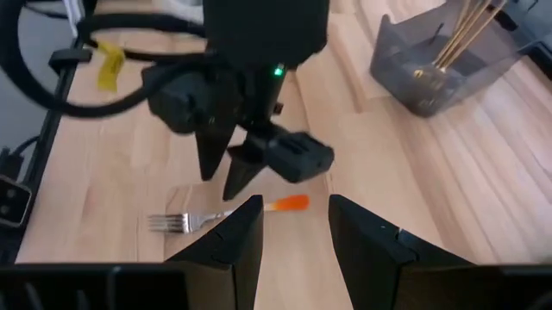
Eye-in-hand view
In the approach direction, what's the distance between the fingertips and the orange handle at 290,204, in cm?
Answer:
17.9
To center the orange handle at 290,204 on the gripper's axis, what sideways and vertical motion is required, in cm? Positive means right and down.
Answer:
[0.7, 10.5]
